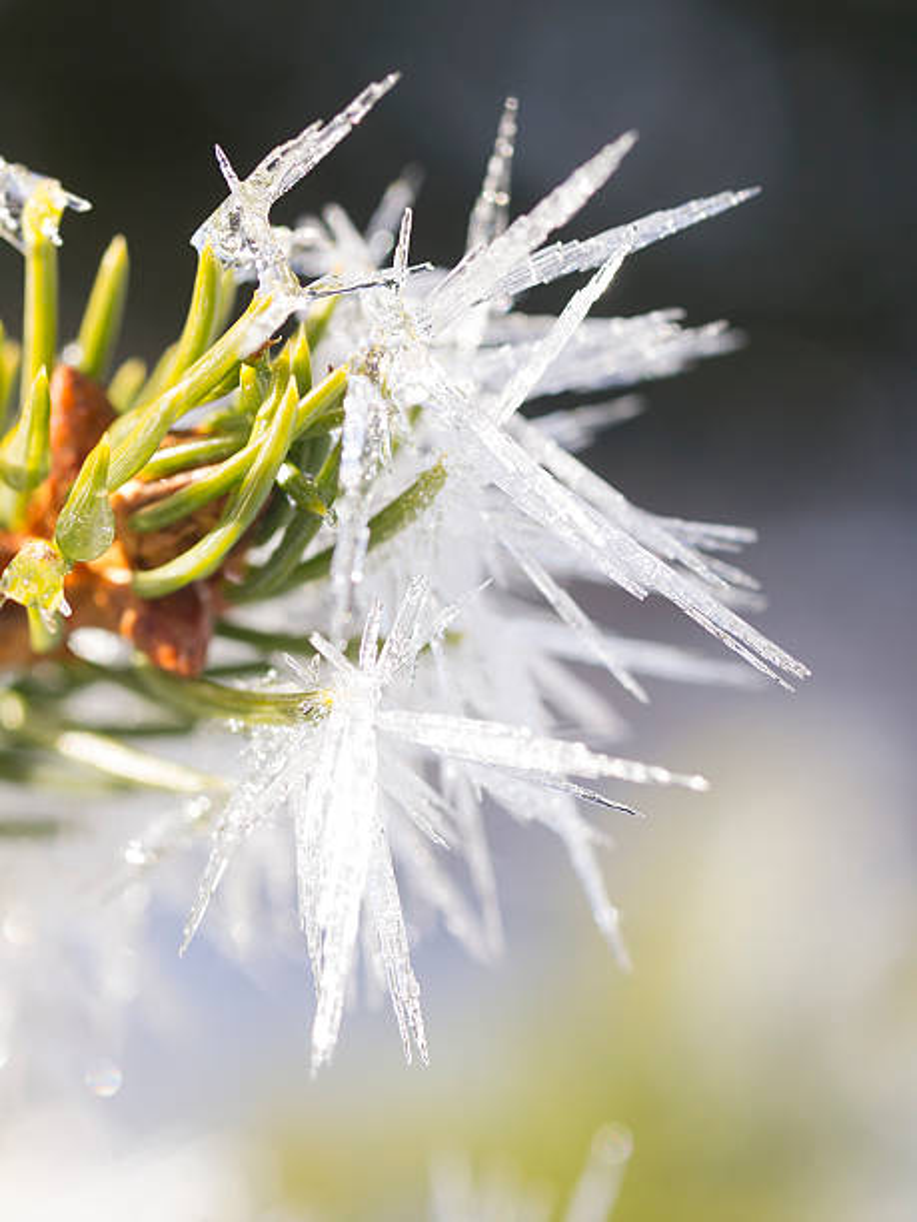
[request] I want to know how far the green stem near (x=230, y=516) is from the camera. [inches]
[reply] Its depth is about 3.8 inches.
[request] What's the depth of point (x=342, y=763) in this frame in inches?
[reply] 3.8 inches from the camera.
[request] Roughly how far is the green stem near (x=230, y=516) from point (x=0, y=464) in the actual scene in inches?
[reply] About 0.6 inches, straight-line.
